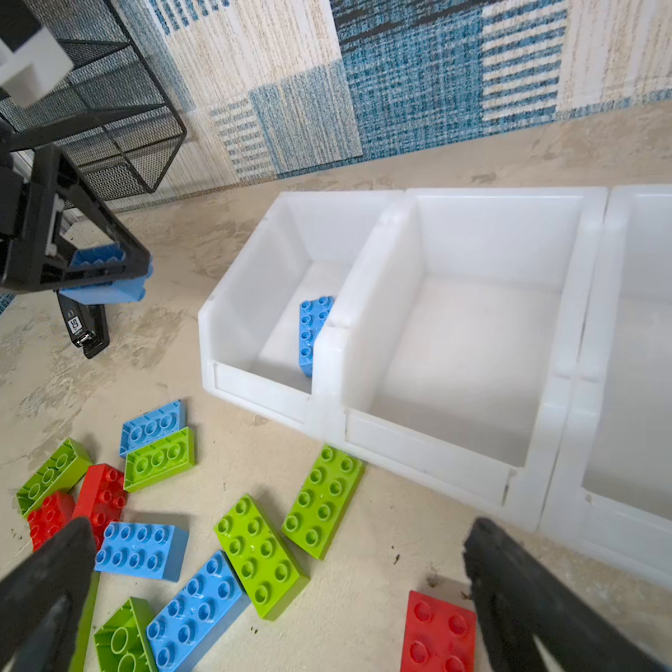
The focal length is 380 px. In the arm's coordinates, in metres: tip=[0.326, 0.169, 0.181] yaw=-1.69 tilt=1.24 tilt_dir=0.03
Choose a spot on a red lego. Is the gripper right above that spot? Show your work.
Red lego: at (442, 626)
Going straight down, the gripper lands at: (394, 631)
Offset right in the image: about 0.026 m
Offset up in the image: about -0.001 m
Image right, in the arm's axes = (cos(yaw), sin(yaw)) = (cos(-1.69), sin(-1.69)) = (-0.119, -0.993)
Image up, in the arm's axes = (-sin(yaw), cos(yaw)) = (0.993, -0.119)
Move = offset right * image right + offset up * image up = 0.026 * (-0.119, -0.993) + (-0.001) * (0.993, -0.119) = (-0.004, -0.026) m
Goal = tip + move = (0.326, 0.169) + (-0.004, -0.026) = (0.322, 0.143) m
Length of the move = sqrt((-0.004)^2 + (-0.026)^2) = 0.026 m
Lined up (within 0.02 m)? 0.026 >= 0.02, so no
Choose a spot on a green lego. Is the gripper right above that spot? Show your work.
Green lego: at (266, 568)
Going straight down, the gripper lands at: (394, 631)
Offset right in the image: about -0.068 m
Offset up in the image: about 0.031 m
Image right, in the arm's axes = (cos(yaw), sin(yaw)) = (cos(-1.69), sin(-1.69)) = (-0.119, -0.993)
Image up, in the arm's axes = (-sin(yaw), cos(yaw)) = (0.993, -0.119)
Move = offset right * image right + offset up * image up = -0.068 * (-0.119, -0.993) + 0.031 * (0.993, -0.119) = (0.039, 0.064) m
Goal = tip + move = (0.326, 0.169) + (0.039, 0.064) = (0.365, 0.233) m
Length of the move = sqrt(0.039^2 + 0.064^2) = 0.075 m
Lined up (within 0.02 m)? 0.075 >= 0.02, so no
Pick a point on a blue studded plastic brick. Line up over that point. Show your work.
Blue studded plastic brick: at (184, 631)
Going straight down, the gripper lands at: (394, 631)
Offset right in the image: about -0.123 m
Offset up in the image: about 0.004 m
Image right, in the arm's axes = (cos(yaw), sin(yaw)) = (cos(-1.69), sin(-1.69)) = (-0.119, -0.993)
Image up, in the arm's axes = (-sin(yaw), cos(yaw)) = (0.993, -0.119)
Move = offset right * image right + offset up * image up = -0.123 * (-0.119, -0.993) + 0.004 * (0.993, -0.119) = (0.019, 0.122) m
Goal = tip + move = (0.326, 0.169) + (0.019, 0.122) = (0.345, 0.291) m
Length of the move = sqrt(0.019^2 + 0.122^2) = 0.123 m
Already lined up (within 0.02 m)? 0.123 >= 0.02, so no
